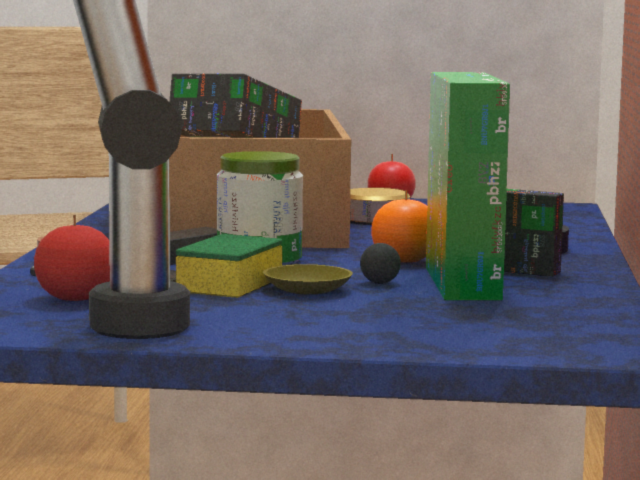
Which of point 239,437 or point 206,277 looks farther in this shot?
point 239,437

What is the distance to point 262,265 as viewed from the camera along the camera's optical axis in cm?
148.8

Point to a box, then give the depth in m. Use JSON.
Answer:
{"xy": [233, 107], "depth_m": 1.792}

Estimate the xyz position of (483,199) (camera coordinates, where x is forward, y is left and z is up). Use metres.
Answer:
(1.432, -0.150, 0.037)

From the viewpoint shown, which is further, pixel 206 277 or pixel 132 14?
pixel 206 277

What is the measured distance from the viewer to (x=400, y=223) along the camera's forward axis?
62.96 inches

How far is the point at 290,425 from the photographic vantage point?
2.365 meters

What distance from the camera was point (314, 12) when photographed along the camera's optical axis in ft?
7.406

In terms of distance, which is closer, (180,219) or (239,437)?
(180,219)

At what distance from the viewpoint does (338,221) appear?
1.712m

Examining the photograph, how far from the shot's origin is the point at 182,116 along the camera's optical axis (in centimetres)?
181.8

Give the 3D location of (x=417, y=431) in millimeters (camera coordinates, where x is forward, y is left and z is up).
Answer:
(2346, -147, -289)

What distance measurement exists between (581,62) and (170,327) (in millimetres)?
1118

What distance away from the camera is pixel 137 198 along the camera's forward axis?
1.273 metres

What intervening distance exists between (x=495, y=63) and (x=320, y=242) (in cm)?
63.9

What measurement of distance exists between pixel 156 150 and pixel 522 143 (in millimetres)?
1089

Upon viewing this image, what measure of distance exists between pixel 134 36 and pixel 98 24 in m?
0.030

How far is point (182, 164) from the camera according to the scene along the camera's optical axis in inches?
66.62
